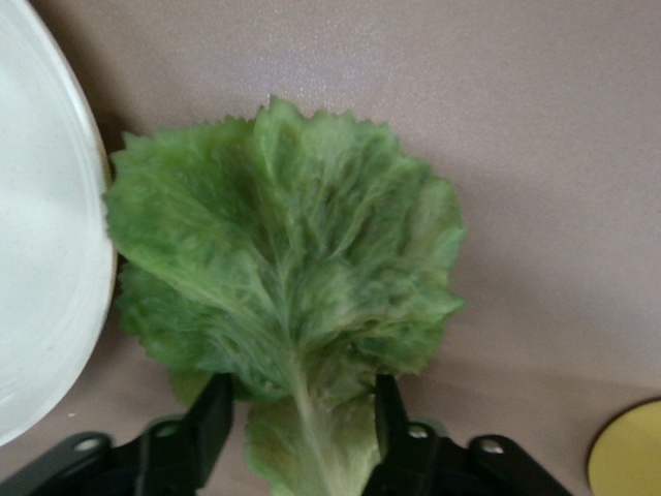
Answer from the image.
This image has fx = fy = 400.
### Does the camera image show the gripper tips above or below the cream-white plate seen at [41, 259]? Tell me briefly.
The gripper tips appear below the cream-white plate seen at [41, 259] in the camera image.

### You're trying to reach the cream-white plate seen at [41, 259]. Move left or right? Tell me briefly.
The cream-white plate lies to the gripper's left.

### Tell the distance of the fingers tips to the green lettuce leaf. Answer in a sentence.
The straight-line distance between the gripper tips and the green lettuce leaf is 2.8 inches.

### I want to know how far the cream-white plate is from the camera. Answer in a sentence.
The image puts the cream-white plate at a depth of 5.6 inches.

